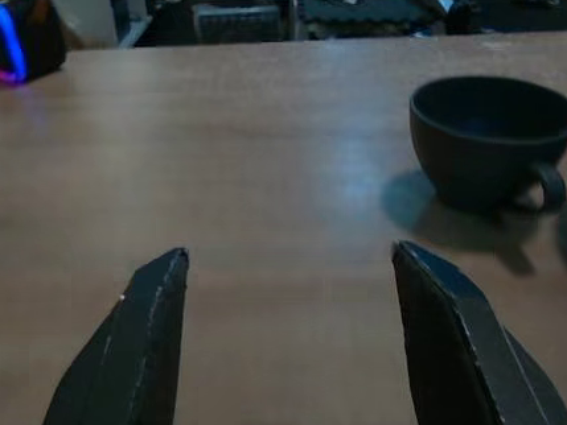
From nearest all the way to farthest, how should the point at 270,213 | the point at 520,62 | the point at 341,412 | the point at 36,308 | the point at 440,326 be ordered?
the point at 440,326
the point at 341,412
the point at 36,308
the point at 270,213
the point at 520,62

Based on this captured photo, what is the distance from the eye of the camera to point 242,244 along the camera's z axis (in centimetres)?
33.2

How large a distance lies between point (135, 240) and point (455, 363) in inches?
11.27

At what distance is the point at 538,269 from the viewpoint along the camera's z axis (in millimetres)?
309

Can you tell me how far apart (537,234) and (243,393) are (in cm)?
20.2

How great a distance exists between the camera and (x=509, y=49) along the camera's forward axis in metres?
0.596

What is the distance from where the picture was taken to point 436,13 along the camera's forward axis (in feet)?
5.318

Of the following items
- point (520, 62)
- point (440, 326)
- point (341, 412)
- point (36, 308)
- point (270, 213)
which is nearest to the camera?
point (440, 326)

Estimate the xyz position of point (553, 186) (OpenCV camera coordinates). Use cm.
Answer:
(13.8, -1.3, 28.9)

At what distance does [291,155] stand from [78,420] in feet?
1.191

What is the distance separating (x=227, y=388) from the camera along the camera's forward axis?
0.811 feet

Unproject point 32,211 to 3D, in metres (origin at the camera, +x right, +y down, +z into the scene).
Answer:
(-0.177, 0.000, 0.372)

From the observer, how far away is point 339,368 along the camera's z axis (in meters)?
0.255

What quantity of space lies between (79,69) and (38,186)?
0.824ft

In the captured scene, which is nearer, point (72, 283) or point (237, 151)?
point (72, 283)

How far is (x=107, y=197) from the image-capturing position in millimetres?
383

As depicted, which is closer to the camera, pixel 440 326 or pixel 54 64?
pixel 440 326

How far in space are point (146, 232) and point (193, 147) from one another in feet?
0.381

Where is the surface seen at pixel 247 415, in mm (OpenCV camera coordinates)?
(-16, 88, 236)

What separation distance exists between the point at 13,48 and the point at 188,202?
12.95 inches

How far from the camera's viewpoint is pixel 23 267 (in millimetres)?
323

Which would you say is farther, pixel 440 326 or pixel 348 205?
pixel 348 205

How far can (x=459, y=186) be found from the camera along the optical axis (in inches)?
12.86
